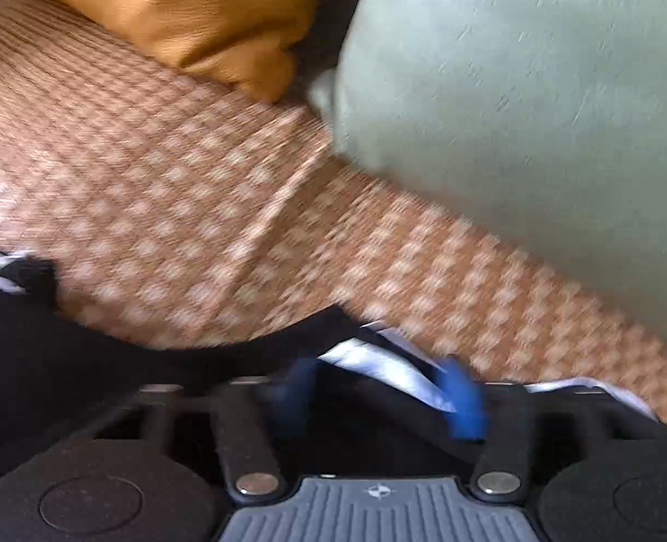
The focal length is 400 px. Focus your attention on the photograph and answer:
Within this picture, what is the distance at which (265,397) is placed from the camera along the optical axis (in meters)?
0.09

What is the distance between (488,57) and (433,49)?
2.5 cm

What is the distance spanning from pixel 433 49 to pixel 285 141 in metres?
0.10

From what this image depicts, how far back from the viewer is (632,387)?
0.17 meters

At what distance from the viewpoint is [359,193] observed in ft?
0.68

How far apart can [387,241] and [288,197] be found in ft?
0.18

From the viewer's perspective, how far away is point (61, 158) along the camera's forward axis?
0.614ft

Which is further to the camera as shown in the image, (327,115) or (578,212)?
(327,115)

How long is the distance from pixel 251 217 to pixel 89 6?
8.34 inches

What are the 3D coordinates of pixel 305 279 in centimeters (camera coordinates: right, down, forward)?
(-1.3, 0.4, 18.1)

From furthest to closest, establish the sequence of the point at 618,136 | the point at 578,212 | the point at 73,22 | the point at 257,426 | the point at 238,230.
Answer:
the point at 73,22, the point at 238,230, the point at 578,212, the point at 618,136, the point at 257,426

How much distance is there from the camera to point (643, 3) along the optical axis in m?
0.08

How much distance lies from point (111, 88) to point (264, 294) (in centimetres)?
17.4

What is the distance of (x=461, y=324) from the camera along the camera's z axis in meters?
0.18

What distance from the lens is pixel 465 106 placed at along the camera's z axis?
15.3cm

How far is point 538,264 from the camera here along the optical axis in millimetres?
192

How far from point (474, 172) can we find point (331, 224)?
7.3cm

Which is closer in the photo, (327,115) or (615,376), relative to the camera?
(615,376)

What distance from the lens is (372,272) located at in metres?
0.18

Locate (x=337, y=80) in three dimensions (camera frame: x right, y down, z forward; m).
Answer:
(0.000, -0.101, 0.198)

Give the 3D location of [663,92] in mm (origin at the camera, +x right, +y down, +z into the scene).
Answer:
(115, -63, 97)

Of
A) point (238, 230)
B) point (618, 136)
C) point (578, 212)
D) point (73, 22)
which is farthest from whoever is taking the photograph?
point (73, 22)

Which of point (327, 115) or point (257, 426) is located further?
point (327, 115)
